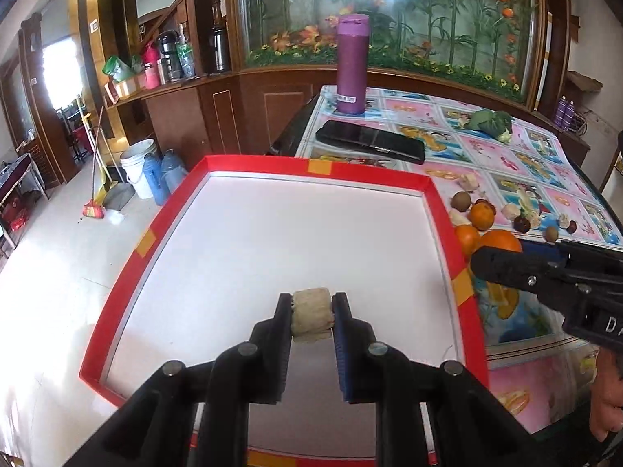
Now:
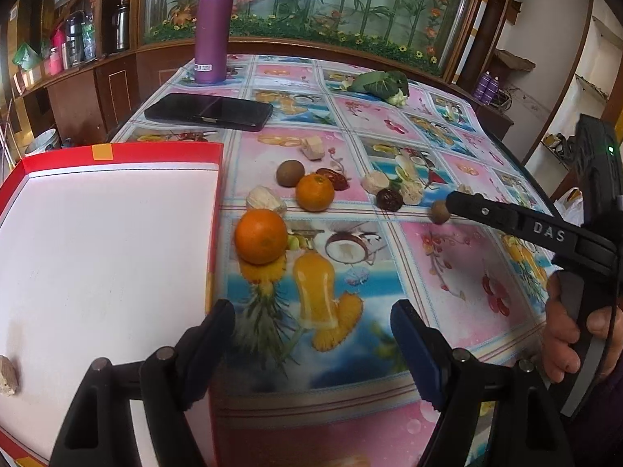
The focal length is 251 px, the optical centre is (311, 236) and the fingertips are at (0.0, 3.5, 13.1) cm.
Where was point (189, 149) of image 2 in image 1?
[402, 178]
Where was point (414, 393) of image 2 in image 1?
[548, 350]
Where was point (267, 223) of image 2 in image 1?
[473, 235]
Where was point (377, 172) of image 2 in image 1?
[511, 203]
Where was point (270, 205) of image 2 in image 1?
[465, 224]
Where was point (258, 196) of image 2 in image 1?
[457, 217]
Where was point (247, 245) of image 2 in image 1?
[464, 249]
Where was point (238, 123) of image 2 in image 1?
[406, 156]
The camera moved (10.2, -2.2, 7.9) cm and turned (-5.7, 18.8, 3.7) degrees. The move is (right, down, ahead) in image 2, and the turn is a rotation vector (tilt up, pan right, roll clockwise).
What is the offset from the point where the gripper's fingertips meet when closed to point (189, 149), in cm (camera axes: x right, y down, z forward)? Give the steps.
Same point in image 1: (402, 178)
Lens distortion: too large to triangulate
Depth by eye ≈ 19.3 cm
Right of the camera ≈ -10.7 cm
Down from the camera ≈ -7.6 cm
From the fingertips = (right, down, depth) - fingertips = (-10.7, -7.6, 19.3) - (0.0, 3.5, 13.1) = (-10.7, -11.1, 6.2) cm
Between the fingers? no
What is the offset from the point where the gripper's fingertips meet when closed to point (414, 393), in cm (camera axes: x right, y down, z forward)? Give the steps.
Same point in image 1: (548, 350)
Lens distortion: too large to triangulate
Depth by eye ≈ 12.4 cm
Right of the camera ≈ 6.4 cm
Down from the camera ≈ 9.8 cm
From the fingertips = (right, down, depth) - fingertips = (6.4, 9.8, 12.4) - (0.0, 3.5, 13.1) = (6.4, 6.3, -0.7) cm
Between the fingers? no
